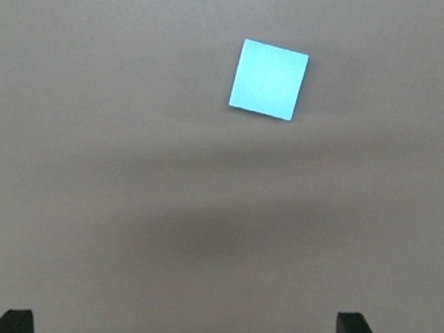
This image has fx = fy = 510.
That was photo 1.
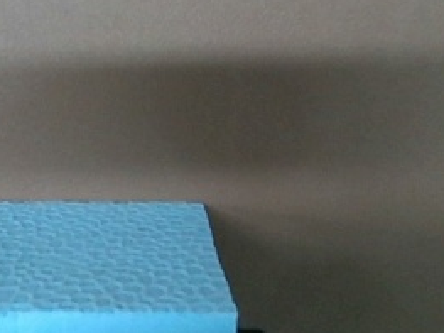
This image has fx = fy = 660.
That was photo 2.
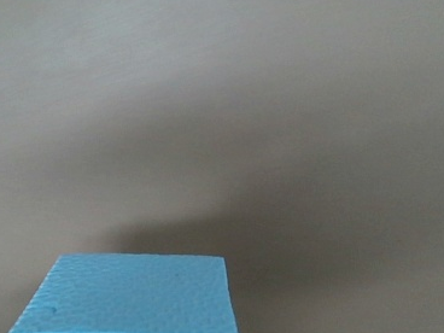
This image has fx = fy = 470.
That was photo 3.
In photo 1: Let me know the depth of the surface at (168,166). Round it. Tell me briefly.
Maybe 54 cm.
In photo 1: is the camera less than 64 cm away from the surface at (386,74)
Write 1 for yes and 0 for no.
1
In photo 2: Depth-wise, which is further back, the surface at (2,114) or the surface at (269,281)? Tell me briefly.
The surface at (269,281) is farther.
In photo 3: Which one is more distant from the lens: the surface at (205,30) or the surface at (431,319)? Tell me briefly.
That's the surface at (431,319).
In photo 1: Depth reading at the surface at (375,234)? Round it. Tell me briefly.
55 cm from the camera.
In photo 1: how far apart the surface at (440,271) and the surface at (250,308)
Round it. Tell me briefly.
21 cm or so.
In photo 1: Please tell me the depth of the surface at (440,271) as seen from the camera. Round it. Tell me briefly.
I'd say 56 cm.
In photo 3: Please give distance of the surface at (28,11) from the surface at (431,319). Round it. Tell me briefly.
They're about 25 cm apart.
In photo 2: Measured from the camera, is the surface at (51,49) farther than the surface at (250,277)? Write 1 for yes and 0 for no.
0
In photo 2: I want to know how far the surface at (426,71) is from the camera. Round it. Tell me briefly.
Its depth is about 18 cm.
